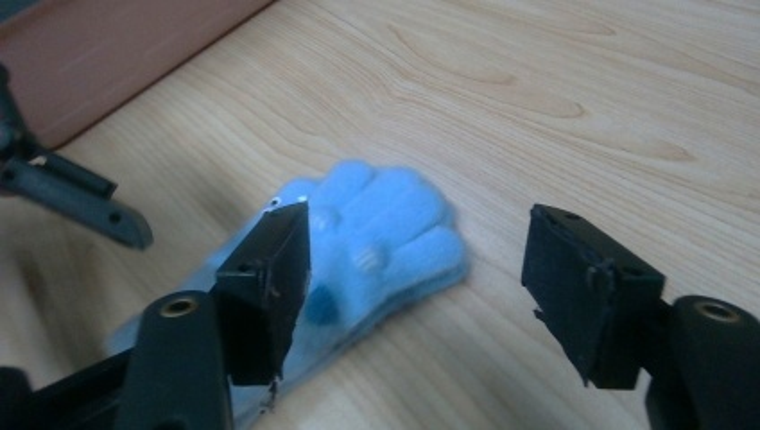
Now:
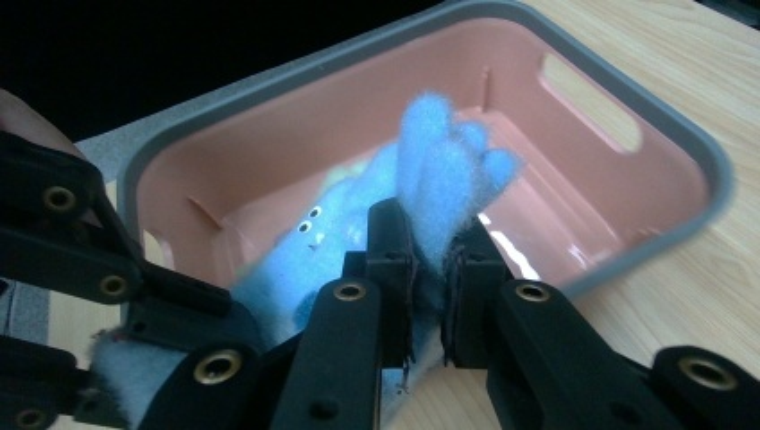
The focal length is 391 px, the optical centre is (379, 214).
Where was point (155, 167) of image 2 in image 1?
out of view
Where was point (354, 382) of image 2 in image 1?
on the gripper
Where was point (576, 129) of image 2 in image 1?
out of view
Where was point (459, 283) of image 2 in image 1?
on the gripper
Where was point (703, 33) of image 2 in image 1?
out of view
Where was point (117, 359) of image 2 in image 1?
moved
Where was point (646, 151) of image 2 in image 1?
out of view
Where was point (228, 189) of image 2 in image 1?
out of view
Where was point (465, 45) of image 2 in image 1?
out of view
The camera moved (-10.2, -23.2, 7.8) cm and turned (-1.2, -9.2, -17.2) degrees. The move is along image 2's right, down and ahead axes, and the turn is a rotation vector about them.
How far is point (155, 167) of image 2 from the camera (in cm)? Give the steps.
Match in image 1: out of view, so can't triangulate
Depth ≈ 24.0 cm
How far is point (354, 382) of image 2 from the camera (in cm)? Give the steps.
Match in image 1: it moves with the camera, so can't triangulate
Depth ≈ 5.0 cm
